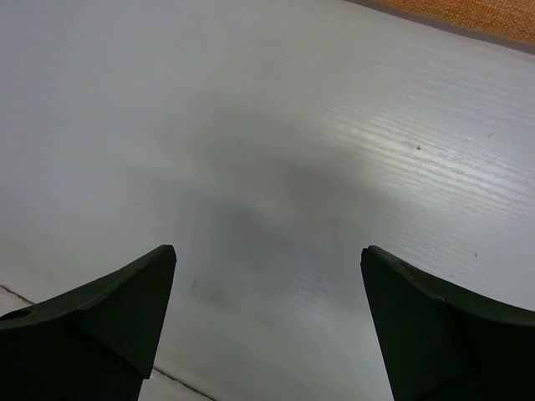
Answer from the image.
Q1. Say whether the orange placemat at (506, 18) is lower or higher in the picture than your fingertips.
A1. higher

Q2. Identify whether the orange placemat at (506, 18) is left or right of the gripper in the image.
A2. right

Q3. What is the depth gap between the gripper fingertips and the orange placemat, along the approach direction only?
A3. 0.109 m

